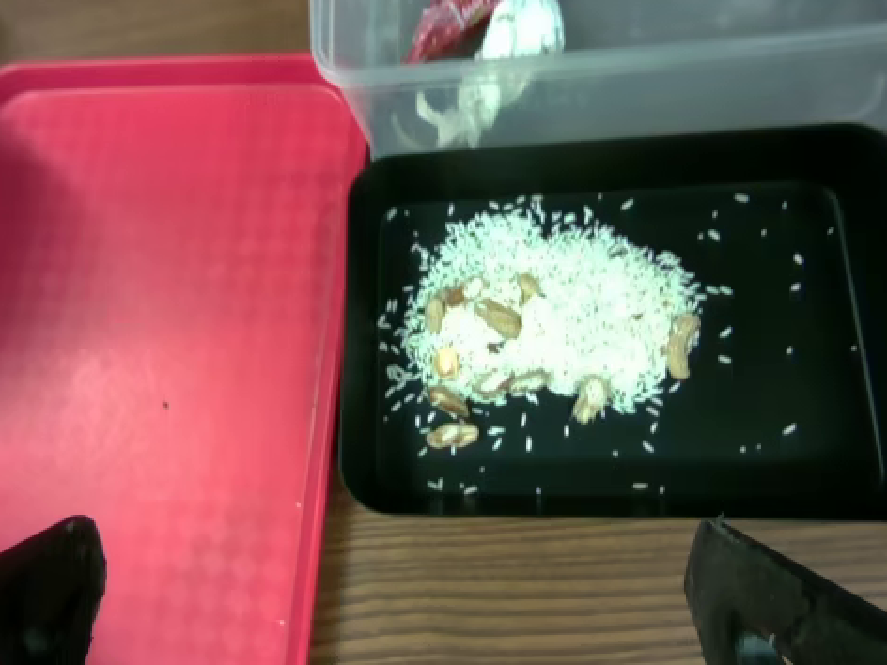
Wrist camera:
Input: In the end effector frame, what up/down move lines me up with the red snack wrapper?
1: up: 85 millimetres 2: down: 85 millimetres
Output: 1
Input: Please report the distance between the fingertips and the black tray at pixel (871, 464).
1: 304 millimetres 2: 535 millimetres
Output: 1
Input: how far sideways is the red snack wrapper from the tool tip
1: left: 32 millimetres 2: right: 32 millimetres
Output: 2
Input: how far do the fingers have to go forward to get to the red snack wrapper
1: 1244 millimetres 2: 649 millimetres 3: 339 millimetres 4: 177 millimetres
Output: 3
